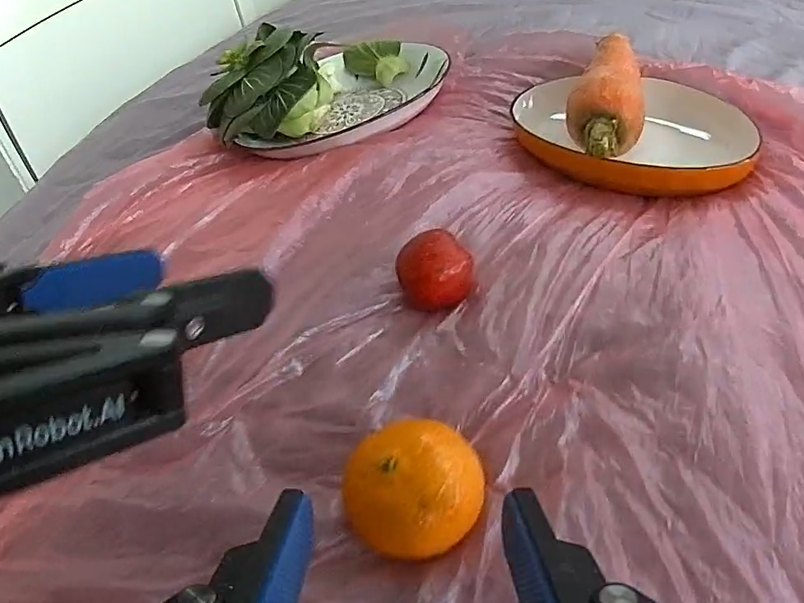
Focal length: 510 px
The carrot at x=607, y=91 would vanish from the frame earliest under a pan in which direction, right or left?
left
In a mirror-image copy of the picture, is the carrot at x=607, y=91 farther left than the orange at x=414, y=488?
yes
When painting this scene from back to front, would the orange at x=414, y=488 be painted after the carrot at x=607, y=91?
yes
